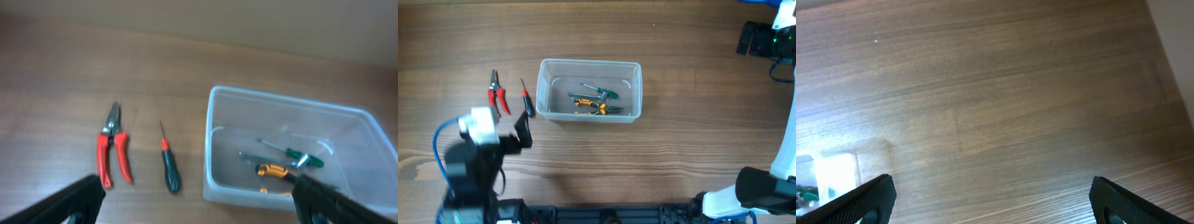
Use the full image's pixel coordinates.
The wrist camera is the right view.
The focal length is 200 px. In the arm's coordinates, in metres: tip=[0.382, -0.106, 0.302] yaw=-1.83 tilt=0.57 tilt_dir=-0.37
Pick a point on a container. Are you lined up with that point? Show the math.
Container: at (830, 174)
Going straight down, the gripper lands at: (982, 149)
Gap right in the image ≈ -0.295 m
Gap up in the image ≈ -0.050 m
Image right, in the arm's axes = (cos(yaw), sin(yaw)) = (cos(-1.83), sin(-1.83)) = (-0.256, -0.967)
Image up, in the arm's axes = (-sin(yaw), cos(yaw)) = (0.967, -0.256)
Move = gap right * image right + gap up * image up = -0.295 * (-0.256, -0.967) + (-0.050) * (0.967, -0.256) = (0.027, 0.298) m
Target = tip + move = (0.382, -0.106) + (0.027, 0.298) = (0.409, 0.192) m
Distance to move = sqrt(0.027^2 + 0.298^2) = 0.299 m
Lined up (within 0.02 m)? 0.299 >= 0.02, so no
